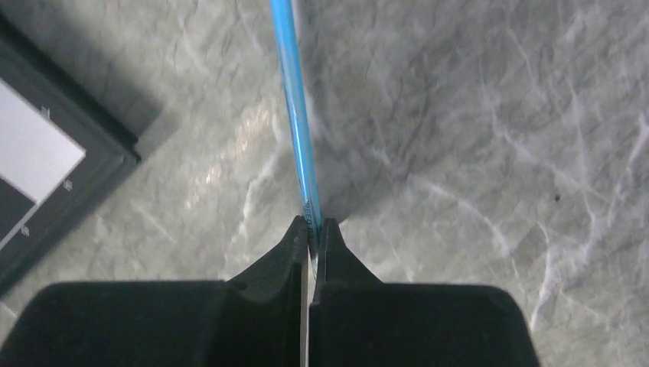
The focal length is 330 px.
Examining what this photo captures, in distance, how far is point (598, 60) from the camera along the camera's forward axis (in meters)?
0.12

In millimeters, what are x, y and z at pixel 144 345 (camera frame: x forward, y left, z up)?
(30, 17, -15)

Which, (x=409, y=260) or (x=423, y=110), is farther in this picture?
(x=409, y=260)

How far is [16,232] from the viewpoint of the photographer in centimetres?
14.3

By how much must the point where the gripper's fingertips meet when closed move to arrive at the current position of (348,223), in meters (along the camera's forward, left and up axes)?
(0.006, -0.014, -0.001)

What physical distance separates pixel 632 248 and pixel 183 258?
0.709 ft

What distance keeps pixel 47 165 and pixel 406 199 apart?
14.6 centimetres

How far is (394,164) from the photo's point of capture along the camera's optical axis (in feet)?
0.46

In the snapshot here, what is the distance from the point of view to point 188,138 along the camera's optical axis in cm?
14.2

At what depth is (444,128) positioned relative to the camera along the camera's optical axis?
13.3 cm

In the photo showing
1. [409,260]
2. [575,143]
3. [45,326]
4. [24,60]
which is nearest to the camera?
[45,326]

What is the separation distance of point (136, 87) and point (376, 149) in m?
0.10

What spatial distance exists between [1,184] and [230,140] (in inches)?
3.63

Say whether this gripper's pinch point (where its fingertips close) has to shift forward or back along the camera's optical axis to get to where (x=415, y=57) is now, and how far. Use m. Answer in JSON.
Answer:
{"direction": "back", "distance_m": 0.027}

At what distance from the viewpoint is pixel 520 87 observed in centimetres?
12.5

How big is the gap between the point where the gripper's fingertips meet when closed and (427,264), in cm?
5.9

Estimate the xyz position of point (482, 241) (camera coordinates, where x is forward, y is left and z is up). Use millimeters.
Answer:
(155, -71, -28)

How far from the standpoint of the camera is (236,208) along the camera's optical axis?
0.15 metres

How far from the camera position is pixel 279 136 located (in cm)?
13.9

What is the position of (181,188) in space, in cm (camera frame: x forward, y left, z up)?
(15.2, 6.8, -0.3)

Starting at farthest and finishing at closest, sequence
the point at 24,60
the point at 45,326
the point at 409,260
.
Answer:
the point at 409,260 → the point at 24,60 → the point at 45,326

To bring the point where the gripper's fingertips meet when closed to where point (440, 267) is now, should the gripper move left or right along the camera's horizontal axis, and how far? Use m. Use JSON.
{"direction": "right", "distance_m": 0.060}

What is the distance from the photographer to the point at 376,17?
0.386 ft

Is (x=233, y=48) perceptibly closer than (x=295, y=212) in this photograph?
Yes

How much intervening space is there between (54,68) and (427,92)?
0.14 meters

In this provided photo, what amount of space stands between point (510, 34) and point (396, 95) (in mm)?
45

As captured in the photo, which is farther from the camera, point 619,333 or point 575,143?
point 619,333
